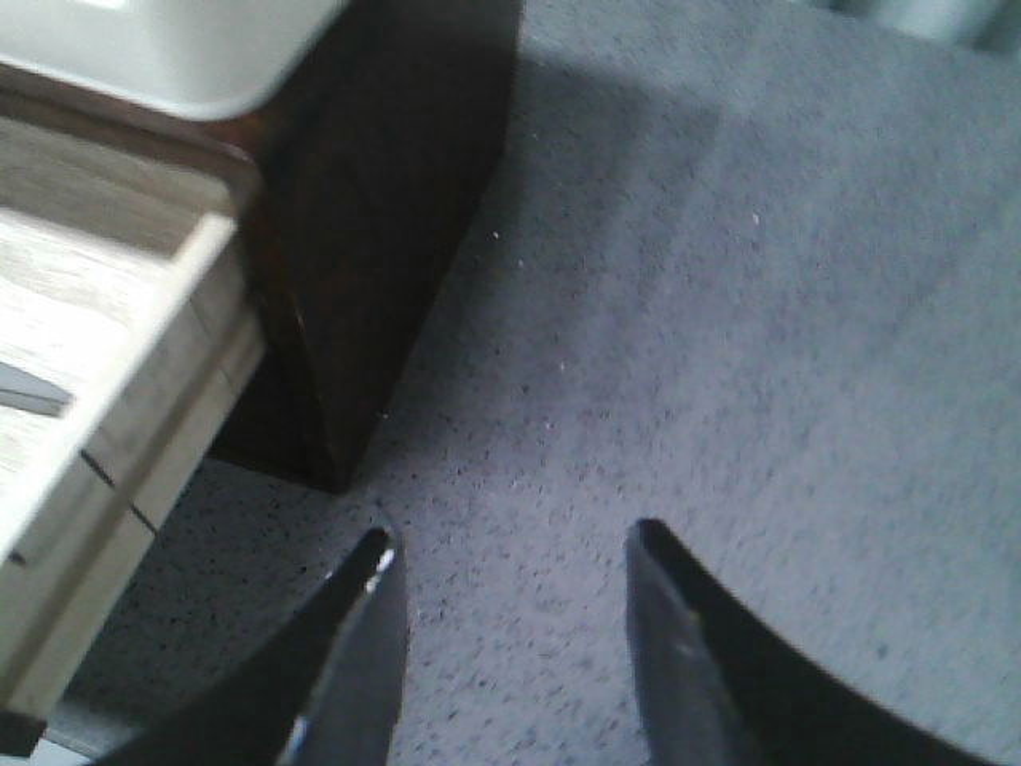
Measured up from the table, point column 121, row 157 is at 7.4 inches.
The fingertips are 8.7 inches off the table.
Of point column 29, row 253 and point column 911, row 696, point column 911, row 696 is lower.
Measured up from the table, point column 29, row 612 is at 5.9 inches.
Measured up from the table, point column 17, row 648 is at 5.7 inches.
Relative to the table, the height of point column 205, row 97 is 8.4 inches.
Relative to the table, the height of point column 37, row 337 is 4.8 inches.
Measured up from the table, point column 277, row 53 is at 8.4 inches.
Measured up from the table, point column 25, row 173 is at 6.4 inches.
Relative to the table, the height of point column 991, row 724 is 0.0 inches.
